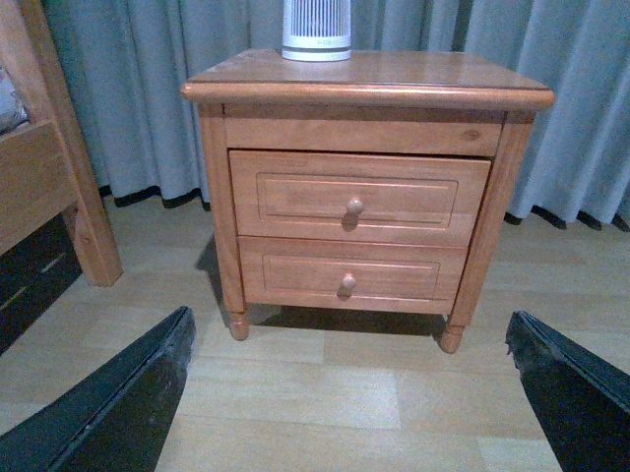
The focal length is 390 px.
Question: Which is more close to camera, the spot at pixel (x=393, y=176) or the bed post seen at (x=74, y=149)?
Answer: The spot at pixel (x=393, y=176)

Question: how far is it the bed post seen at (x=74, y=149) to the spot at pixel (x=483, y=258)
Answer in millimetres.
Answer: About 745 mm

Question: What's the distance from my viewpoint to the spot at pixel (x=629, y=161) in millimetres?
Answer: About 981 mm

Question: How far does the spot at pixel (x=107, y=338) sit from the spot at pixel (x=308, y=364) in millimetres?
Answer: About 405 mm

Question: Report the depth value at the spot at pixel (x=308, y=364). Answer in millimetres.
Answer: About 722 mm

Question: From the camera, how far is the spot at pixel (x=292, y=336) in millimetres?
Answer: About 782 mm

